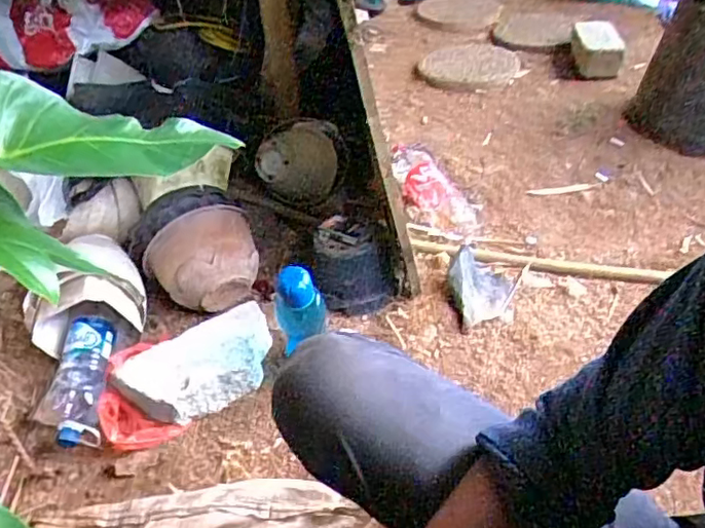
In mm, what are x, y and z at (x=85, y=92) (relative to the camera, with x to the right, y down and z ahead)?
(-666, -427, 1536)

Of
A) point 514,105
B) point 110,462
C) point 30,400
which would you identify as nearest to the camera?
point 110,462

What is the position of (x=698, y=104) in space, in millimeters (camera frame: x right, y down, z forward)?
(751, -347, 1336)

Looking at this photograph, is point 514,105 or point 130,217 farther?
point 514,105

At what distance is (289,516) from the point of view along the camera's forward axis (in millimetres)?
860

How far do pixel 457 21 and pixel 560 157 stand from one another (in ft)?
2.414

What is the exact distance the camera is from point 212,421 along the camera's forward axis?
1.016 m

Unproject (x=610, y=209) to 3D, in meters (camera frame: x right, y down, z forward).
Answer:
(0.539, -0.115, 1.284)

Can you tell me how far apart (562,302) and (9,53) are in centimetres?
151.8

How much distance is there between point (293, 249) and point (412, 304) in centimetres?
39.7

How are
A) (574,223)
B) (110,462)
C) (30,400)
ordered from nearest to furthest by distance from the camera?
(110,462) < (30,400) < (574,223)

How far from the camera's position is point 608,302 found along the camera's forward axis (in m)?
1.107

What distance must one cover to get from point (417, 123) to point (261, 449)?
95.6 cm

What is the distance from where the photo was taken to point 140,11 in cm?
163.7

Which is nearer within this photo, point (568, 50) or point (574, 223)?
point (574, 223)

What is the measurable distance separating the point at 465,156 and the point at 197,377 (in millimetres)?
807

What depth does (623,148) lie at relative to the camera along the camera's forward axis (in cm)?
136.4

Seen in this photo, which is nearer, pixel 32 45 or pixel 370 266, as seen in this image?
pixel 370 266

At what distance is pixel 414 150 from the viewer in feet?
4.564

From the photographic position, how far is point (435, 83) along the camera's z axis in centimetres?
165.3

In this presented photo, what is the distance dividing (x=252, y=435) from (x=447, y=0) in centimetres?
156.0

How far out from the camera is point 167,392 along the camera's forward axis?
0.969 m

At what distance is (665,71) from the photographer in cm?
137.5
